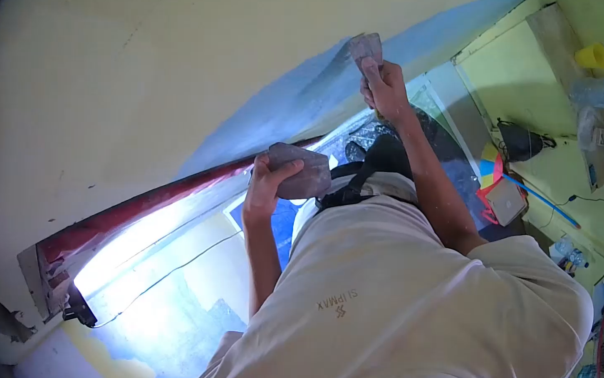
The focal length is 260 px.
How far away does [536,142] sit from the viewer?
918 millimetres

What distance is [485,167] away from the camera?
1.66 metres

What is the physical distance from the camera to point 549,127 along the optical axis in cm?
75.4

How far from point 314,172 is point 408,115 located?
181 mm

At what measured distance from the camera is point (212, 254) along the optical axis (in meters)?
2.67

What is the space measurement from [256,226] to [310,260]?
15.1 cm

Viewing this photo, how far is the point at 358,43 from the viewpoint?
0.32 meters

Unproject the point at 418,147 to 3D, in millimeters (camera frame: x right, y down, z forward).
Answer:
(188, -68, 380)

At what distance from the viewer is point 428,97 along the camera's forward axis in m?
1.74

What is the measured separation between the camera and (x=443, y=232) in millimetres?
379

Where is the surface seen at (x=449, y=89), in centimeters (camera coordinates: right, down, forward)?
(113.8, -79.6, 166.7)

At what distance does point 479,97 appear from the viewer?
4.920ft

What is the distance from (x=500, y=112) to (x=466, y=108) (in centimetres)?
43.2

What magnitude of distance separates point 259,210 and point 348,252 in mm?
184

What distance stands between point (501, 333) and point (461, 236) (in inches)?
10.18

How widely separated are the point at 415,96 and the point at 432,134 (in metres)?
0.34

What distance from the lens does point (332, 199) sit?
448 millimetres

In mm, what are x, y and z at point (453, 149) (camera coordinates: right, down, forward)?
(1210, -321, 1777)
